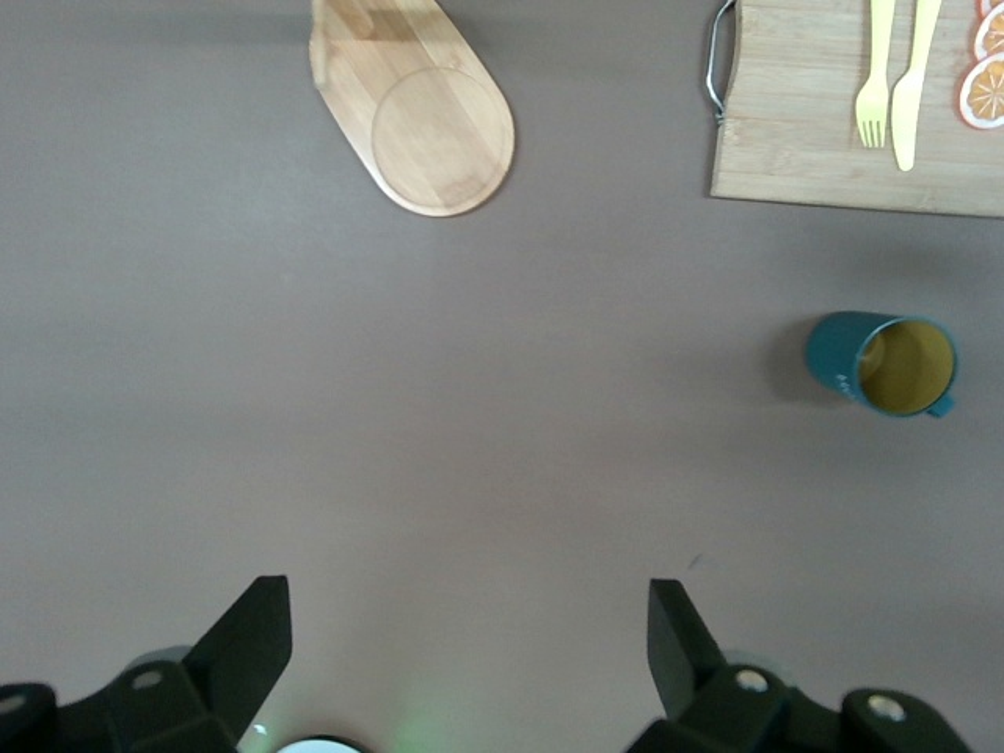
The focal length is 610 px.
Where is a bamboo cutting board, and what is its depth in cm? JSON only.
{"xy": [410, 93], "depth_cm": 53.8}
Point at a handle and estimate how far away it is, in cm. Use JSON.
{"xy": [712, 61], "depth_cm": 52.6}
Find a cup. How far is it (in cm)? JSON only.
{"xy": [894, 364], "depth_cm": 54.7}
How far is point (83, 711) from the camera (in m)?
0.103
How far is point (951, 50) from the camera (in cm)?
50.6
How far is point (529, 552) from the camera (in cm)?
62.7
